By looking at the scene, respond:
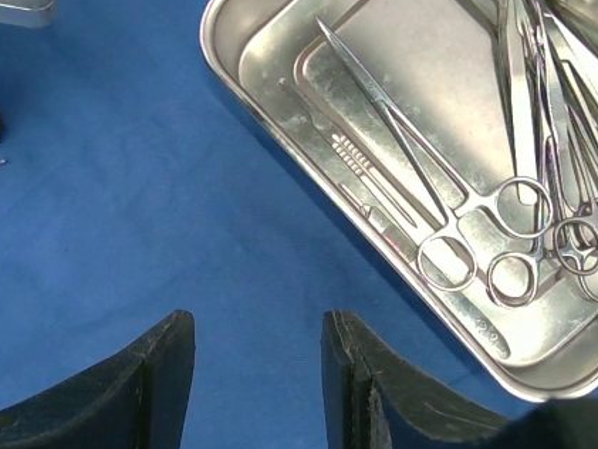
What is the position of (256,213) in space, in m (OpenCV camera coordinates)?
(-0.022, -0.005, 0.291)

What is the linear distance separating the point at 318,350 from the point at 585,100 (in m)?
0.184

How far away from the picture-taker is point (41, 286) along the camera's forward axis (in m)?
0.294

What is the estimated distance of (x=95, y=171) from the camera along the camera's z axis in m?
0.299

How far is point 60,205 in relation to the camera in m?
0.298

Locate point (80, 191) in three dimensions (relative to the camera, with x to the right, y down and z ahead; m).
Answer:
(-0.118, -0.018, 0.298)

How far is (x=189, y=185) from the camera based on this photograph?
295mm

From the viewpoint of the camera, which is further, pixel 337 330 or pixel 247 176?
pixel 247 176

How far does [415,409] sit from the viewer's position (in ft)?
0.253

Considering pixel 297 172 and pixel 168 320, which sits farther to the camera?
pixel 297 172

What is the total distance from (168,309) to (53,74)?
14.3 cm

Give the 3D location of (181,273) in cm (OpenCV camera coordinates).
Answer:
(-6.2, 2.6, 29.0)

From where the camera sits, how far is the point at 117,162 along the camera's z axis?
299mm

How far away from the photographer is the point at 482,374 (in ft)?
0.896

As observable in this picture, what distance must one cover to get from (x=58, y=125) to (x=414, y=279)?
0.675 feet

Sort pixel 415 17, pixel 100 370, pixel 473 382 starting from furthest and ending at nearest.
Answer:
pixel 415 17 > pixel 473 382 > pixel 100 370

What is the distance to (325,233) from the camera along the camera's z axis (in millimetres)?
287

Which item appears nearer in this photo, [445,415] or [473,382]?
[445,415]

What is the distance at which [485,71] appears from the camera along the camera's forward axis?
0.291 meters

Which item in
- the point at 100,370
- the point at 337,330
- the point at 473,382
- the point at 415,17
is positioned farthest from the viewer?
the point at 415,17

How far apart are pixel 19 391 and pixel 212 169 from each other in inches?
6.20

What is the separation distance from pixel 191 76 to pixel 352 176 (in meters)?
0.102

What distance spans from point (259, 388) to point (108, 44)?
7.91 inches
